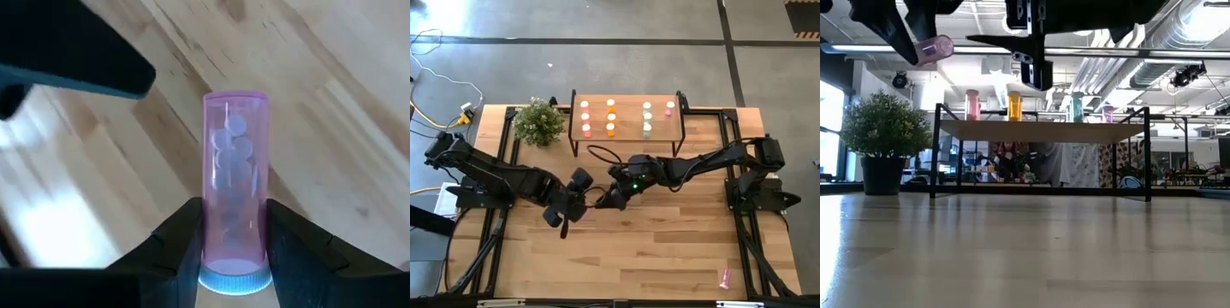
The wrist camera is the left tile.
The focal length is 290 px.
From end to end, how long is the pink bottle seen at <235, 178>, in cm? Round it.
7 centimeters.

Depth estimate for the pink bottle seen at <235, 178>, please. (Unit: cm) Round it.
10 centimeters.

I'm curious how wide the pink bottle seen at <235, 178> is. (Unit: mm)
22 millimeters.

